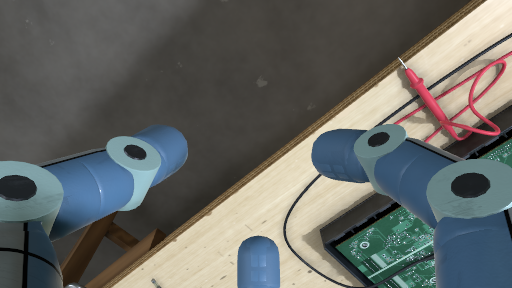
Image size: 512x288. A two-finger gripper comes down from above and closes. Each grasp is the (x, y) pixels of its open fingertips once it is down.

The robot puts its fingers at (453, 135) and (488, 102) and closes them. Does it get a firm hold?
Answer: Yes

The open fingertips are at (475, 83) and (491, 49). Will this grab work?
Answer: No

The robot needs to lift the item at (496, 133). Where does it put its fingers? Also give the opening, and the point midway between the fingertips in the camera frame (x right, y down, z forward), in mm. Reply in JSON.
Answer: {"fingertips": [[456, 133], [489, 104]], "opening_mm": 37, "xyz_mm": [206, -23, 325]}

